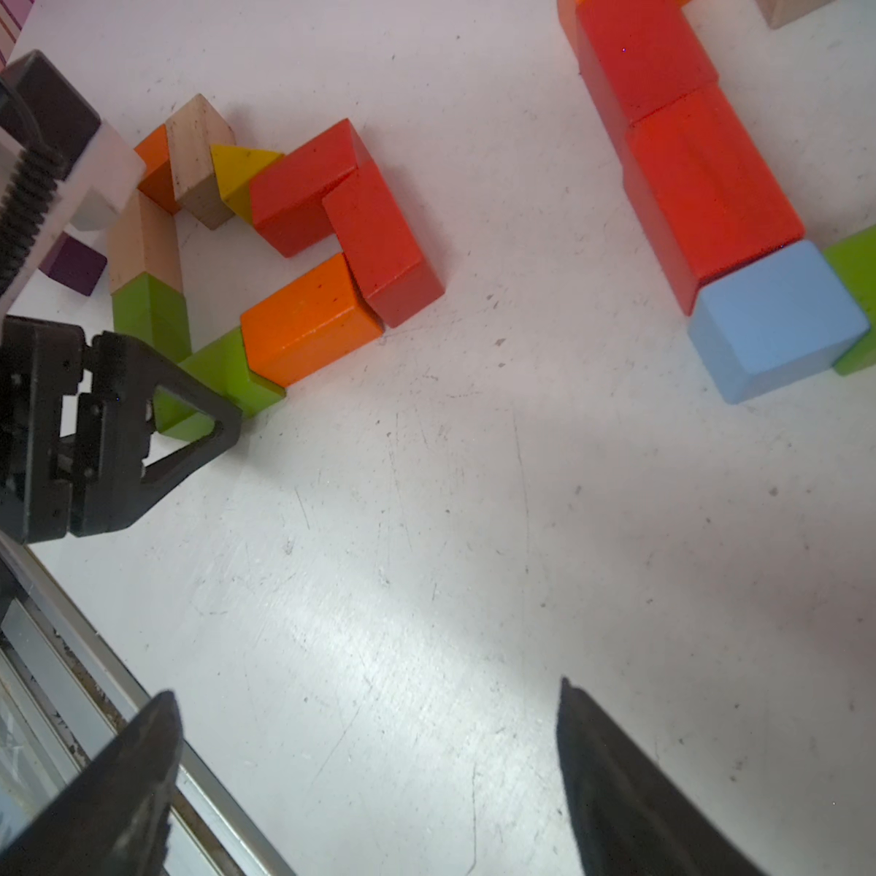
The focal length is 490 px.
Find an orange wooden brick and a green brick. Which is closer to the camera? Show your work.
Orange wooden brick: at (311, 323), depth ≈ 22.2 cm
Green brick: at (150, 305), depth ≈ 27.6 cm
Depths: 22.2 < 27.6
Closer to the camera: orange wooden brick
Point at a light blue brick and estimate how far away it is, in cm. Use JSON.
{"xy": [778, 320], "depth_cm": 14.2}
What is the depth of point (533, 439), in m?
0.196
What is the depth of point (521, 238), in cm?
21.6
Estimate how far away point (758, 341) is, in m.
0.143
